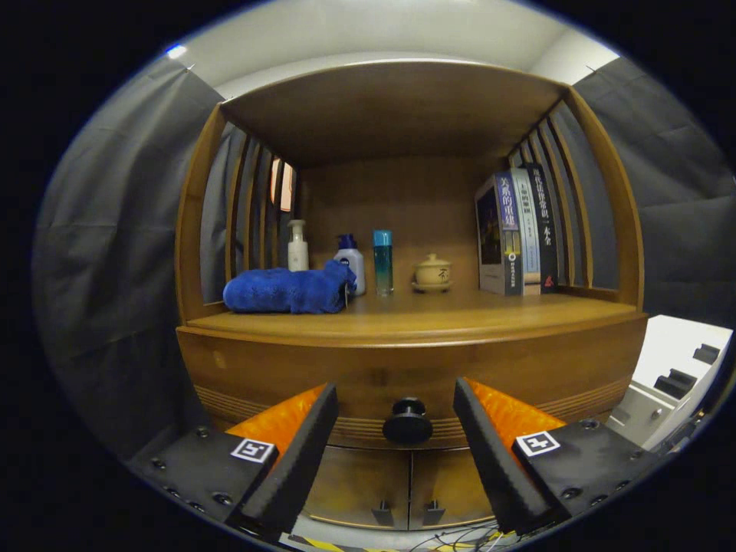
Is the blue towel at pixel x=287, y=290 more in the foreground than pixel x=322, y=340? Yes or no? No.
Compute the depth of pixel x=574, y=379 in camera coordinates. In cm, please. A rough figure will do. Roughly 18 cm from the viewpoint.
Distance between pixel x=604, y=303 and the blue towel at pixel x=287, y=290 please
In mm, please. Roughly 424 mm.
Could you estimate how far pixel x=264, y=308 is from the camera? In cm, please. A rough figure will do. The camera is 32 cm from pixel x=264, y=308.
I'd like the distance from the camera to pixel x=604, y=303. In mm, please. Pixel x=604, y=303 sits about 218 mm away.
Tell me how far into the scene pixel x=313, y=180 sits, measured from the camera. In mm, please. Maybe 613 mm.
